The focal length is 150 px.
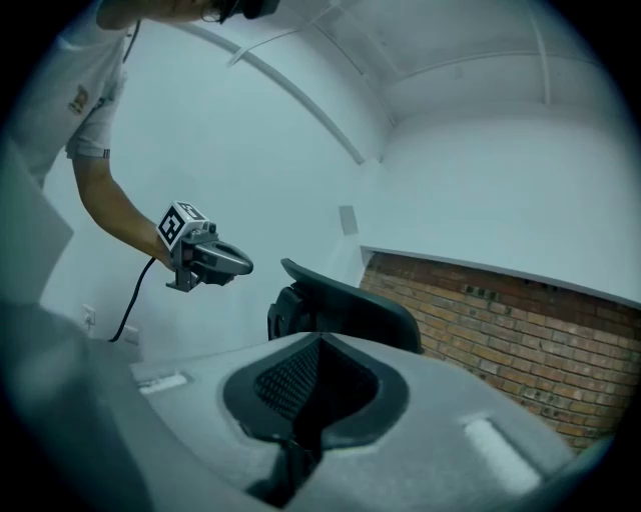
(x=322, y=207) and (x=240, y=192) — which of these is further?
(x=322, y=207)

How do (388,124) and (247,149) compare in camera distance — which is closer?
(247,149)

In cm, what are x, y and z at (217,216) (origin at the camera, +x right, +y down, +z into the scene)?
(-57.8, -21.4, 74.5)

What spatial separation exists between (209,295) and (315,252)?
2.605 feet

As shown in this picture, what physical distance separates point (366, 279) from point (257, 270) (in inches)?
33.88

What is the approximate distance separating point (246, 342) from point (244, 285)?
17.54 inches

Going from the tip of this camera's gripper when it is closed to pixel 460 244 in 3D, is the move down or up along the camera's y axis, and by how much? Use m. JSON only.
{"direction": "up", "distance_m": 0.113}

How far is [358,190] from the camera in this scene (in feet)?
4.181

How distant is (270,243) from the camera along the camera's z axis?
0.961m

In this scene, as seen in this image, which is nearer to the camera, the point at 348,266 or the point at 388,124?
the point at 348,266

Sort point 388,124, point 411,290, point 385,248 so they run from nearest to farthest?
point 411,290 → point 385,248 → point 388,124

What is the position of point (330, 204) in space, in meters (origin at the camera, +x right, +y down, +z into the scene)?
(0.076, -0.407, 1.196)

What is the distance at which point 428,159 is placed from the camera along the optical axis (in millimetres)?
1049

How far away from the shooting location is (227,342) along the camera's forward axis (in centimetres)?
85.4

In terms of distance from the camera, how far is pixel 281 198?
3.132 ft

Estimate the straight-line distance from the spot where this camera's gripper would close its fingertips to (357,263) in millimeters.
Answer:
1183

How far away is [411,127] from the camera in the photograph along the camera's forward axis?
1.319 m

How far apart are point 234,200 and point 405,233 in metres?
1.144

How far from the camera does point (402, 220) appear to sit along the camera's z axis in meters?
1.063

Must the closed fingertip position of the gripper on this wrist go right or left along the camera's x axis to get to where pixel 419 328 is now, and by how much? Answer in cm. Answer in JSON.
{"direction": "right", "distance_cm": 62.6}

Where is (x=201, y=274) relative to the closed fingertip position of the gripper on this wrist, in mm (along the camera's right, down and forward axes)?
(-214, -15, 132)

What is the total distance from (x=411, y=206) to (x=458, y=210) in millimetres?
348

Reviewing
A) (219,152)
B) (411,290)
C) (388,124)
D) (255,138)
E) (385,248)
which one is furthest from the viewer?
(388,124)

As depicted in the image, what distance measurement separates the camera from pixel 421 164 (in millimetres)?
1089

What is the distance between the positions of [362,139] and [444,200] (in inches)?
37.53

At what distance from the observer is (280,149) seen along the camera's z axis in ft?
2.896

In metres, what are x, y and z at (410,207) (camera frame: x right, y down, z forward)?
(0.693, -0.365, 1.048)
